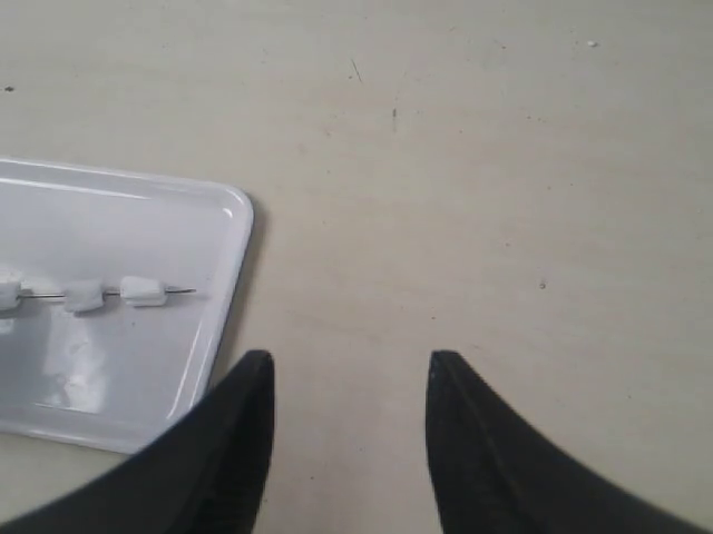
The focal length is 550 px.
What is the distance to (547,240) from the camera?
15.87 inches

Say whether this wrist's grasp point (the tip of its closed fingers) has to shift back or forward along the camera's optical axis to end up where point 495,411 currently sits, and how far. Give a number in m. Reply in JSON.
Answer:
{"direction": "back", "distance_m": 0.029}

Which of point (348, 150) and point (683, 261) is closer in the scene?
point (683, 261)

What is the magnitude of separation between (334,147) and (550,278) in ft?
0.646

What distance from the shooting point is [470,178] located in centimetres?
43.1

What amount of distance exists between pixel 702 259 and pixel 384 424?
0.252 m

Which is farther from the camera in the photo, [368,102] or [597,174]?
[368,102]

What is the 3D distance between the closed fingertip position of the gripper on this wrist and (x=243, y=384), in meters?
0.030

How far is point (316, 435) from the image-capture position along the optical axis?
0.347 m

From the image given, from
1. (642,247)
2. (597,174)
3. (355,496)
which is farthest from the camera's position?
(597,174)

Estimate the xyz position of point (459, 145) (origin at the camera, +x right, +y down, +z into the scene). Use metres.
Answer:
(0.085, -0.080, 0.447)

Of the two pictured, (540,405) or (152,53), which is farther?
(152,53)

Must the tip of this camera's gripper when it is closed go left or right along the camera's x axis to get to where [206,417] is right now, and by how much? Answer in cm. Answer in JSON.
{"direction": "left", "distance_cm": 2.3}

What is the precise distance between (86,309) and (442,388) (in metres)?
0.355

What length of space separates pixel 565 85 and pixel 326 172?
0.218 meters

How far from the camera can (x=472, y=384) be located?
3.94 inches

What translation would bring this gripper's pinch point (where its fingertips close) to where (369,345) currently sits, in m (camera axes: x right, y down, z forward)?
(0.010, 0.037, 0.252)

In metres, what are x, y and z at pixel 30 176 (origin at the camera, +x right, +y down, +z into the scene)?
(-0.262, -0.055, 0.448)

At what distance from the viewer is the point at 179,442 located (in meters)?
0.080

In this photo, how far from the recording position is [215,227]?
0.418 metres

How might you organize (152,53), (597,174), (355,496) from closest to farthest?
(355,496) → (597,174) → (152,53)

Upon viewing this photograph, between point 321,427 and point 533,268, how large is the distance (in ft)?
0.603

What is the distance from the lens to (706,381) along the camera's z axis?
0.352 meters

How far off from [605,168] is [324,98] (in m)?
0.236

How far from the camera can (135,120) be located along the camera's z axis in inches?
18.66

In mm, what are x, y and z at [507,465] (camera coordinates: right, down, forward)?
(21, 30, 75)

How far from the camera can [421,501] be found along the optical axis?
0.327m
